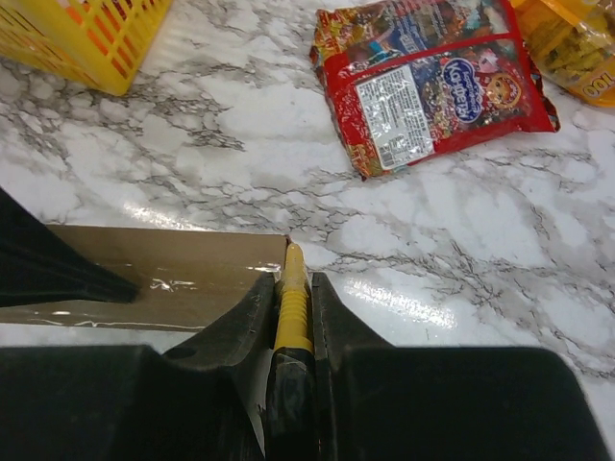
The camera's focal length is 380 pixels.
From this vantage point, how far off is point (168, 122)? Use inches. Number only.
17.5
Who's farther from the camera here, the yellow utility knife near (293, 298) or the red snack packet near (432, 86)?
red snack packet
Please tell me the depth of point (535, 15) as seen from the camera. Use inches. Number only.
16.0
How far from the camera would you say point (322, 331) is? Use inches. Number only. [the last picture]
3.5
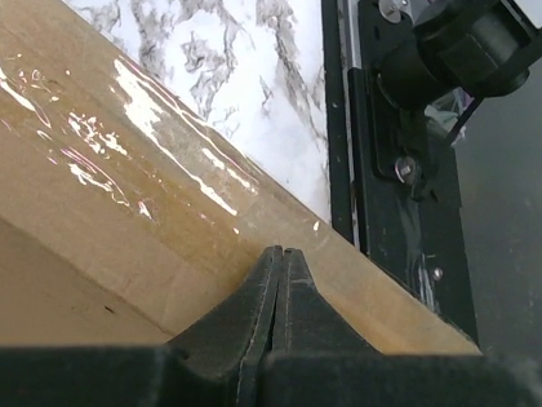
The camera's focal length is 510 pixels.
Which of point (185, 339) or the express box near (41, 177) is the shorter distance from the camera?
point (185, 339)
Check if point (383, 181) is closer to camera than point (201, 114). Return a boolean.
false
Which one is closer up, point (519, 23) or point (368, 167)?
point (519, 23)
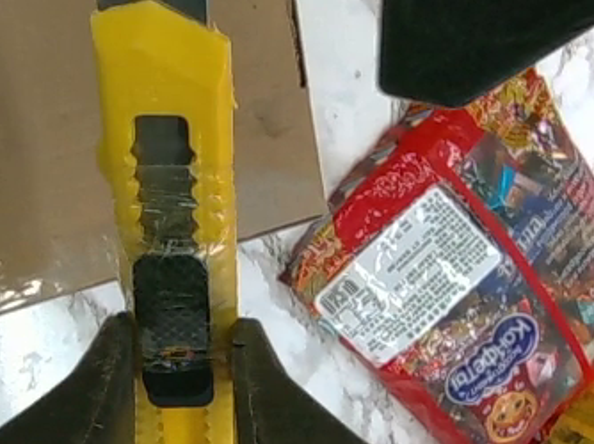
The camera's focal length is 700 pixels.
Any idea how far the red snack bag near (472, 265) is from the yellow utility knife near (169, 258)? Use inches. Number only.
12.7
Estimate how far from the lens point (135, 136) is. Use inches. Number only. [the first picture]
17.4
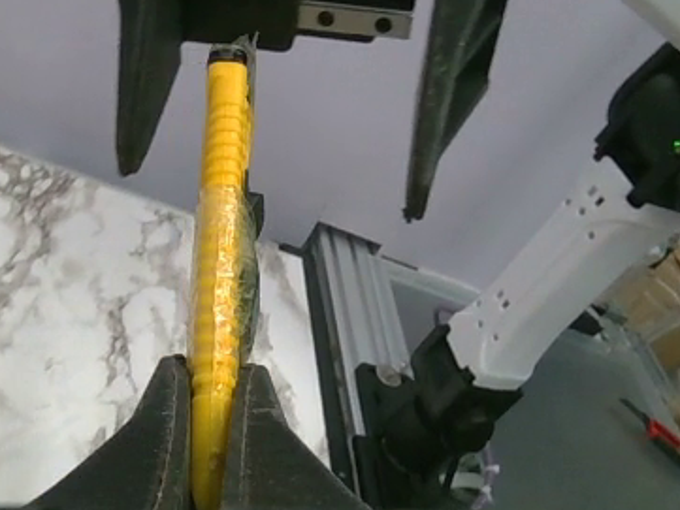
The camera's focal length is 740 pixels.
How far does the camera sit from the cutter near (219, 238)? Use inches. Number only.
5.5
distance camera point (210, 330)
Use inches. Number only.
5.1
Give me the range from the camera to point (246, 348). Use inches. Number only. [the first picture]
3.1
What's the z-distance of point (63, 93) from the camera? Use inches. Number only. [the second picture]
5.2
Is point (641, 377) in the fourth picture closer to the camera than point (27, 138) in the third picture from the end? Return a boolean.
false
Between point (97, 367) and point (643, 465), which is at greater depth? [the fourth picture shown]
point (643, 465)
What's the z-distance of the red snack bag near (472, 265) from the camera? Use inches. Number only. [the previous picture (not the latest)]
16.7
